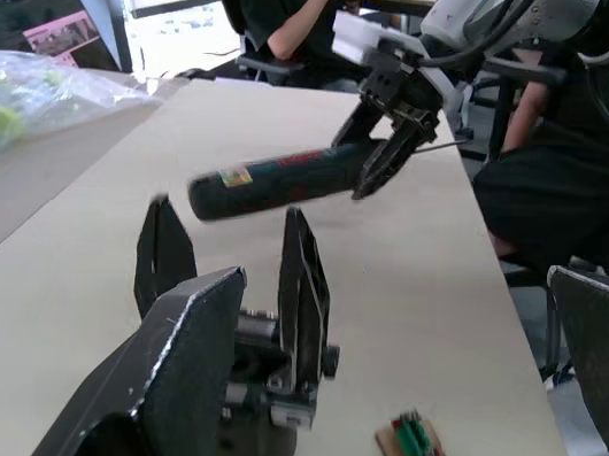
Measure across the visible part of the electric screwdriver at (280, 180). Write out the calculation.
Actual size ≈ 13.6 cm
Edge pixels: (190, 201), (365, 162)
Size in pixels = √((365 − 190)² + (201 − 162)²) = 179 px
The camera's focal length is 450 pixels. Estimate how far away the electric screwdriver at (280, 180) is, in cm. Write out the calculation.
Depth = focal length × actual size / size in pixels = 450 × 13.6 / 179 = 34.2 cm
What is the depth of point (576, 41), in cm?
36.5
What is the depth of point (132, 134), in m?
0.533
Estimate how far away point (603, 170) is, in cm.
87.7
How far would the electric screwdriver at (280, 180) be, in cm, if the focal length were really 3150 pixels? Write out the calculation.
Depth = focal length × actual size / size in pixels = 3150 × 13.6 / 179 = 239.3 cm
